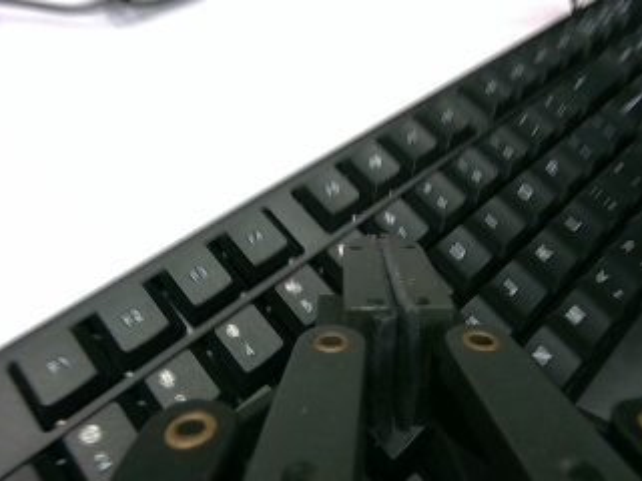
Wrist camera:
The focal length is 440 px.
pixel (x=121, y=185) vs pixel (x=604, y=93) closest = Pixel (x=121, y=185).
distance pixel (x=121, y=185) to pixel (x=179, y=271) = 5.8 cm.
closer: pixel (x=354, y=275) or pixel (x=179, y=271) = Pixel (x=354, y=275).
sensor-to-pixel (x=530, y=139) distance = 15.8 cm.
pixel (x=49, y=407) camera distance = 9.8 cm.
